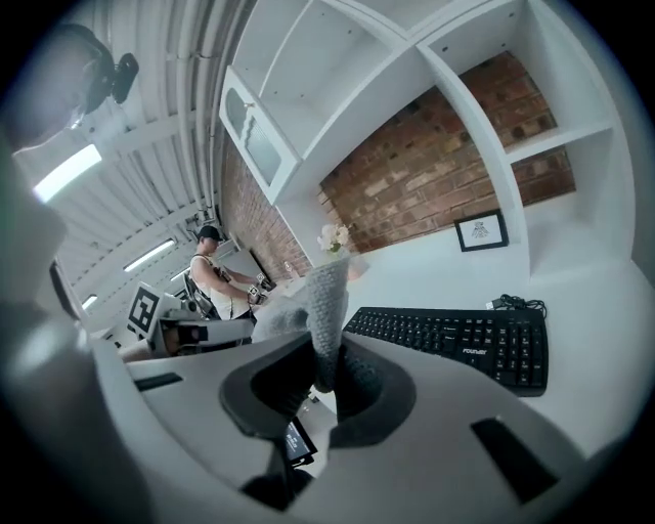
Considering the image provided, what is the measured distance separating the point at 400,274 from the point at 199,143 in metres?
2.096

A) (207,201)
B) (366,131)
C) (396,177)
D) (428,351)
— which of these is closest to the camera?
(428,351)

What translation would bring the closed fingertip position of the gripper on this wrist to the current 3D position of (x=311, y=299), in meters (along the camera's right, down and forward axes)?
(0.000, -0.031, -0.027)

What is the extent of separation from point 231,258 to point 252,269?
39.4 centimetres

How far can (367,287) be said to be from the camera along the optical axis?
24.37 inches

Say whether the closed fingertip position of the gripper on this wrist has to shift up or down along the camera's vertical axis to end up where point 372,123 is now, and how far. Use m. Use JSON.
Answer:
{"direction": "up", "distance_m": 0.470}

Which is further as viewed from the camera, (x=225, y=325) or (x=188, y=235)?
(x=188, y=235)

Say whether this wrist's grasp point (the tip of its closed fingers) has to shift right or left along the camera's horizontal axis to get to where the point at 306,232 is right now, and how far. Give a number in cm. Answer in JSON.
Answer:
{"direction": "left", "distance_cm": 8.5}

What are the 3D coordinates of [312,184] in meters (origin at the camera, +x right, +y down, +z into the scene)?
(-0.064, -0.356, 0.712)

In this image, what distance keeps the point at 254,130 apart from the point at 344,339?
0.750 meters

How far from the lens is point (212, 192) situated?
1.980 metres

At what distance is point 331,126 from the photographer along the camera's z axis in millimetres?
317

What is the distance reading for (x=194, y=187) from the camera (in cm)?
165.6

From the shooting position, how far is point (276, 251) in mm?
1781

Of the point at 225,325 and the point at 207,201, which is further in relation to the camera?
the point at 207,201

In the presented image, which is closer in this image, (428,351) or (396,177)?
(428,351)

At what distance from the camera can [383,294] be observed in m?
0.506

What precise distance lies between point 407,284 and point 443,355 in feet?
0.977

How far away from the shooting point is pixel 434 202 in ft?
1.651

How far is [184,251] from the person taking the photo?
3.089m

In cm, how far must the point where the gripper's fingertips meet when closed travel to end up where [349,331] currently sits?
34.2

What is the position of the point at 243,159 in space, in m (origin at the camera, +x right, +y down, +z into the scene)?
(-0.810, -0.968, 1.265)

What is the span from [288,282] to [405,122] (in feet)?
5.391

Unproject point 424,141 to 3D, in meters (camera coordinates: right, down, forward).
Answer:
(0.343, -0.405, 0.411)

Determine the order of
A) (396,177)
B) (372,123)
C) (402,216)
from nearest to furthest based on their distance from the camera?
(372,123), (396,177), (402,216)

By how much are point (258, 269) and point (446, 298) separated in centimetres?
265.5

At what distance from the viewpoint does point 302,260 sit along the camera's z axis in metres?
1.466
